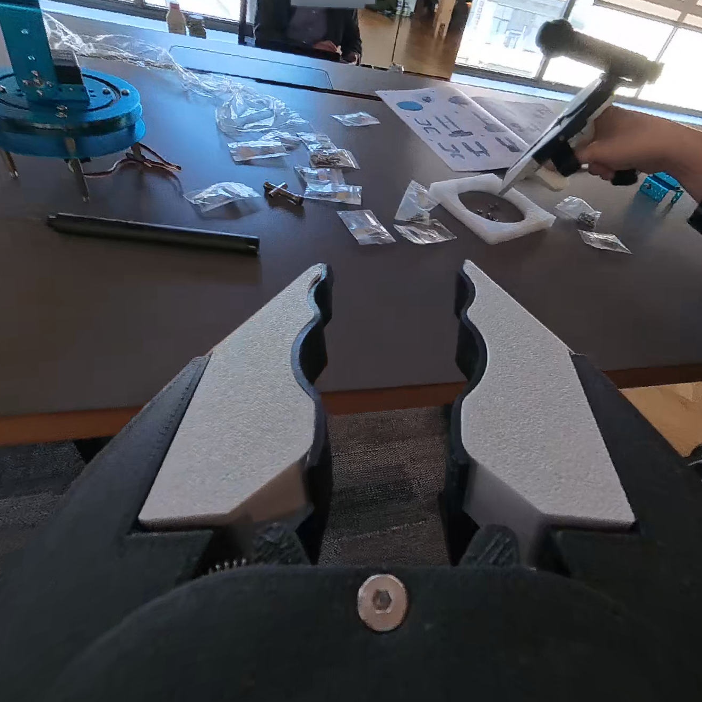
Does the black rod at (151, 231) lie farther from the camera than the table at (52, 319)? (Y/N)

Y.

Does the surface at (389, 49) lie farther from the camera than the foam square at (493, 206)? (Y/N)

Y.

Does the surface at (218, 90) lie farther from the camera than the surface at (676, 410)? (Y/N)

N.

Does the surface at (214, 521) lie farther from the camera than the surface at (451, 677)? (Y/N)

Y.

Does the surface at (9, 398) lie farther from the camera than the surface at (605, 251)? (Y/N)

N.

